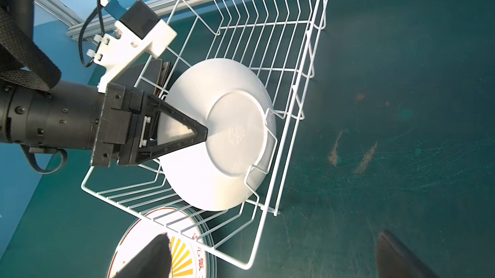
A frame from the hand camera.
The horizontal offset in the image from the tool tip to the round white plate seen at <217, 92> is 5.7 cm left.
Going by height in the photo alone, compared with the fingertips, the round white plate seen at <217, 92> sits higher.
